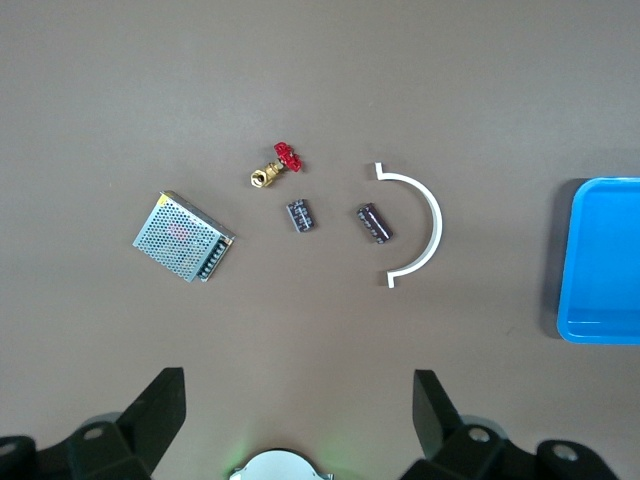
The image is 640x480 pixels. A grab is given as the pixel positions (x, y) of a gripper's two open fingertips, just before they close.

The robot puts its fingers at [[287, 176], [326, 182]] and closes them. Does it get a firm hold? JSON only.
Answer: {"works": false, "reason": "slips"}

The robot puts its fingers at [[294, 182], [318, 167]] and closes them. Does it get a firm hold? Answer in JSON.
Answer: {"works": false, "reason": "slips"}

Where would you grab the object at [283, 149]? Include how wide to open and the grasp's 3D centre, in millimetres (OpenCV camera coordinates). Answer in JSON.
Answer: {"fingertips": [[279, 165], [300, 149]], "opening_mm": 40, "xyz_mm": [-51, -132, 593]}

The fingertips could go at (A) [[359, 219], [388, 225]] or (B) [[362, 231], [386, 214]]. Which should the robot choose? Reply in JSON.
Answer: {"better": "B", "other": "too_narrow"}

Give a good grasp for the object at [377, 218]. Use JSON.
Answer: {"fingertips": [[362, 231], [386, 213]]}

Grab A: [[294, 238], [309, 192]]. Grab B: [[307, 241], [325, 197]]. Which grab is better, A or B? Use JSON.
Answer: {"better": "A", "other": "slips"}

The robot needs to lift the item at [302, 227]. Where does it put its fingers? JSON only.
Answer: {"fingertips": [[287, 220], [315, 209]]}

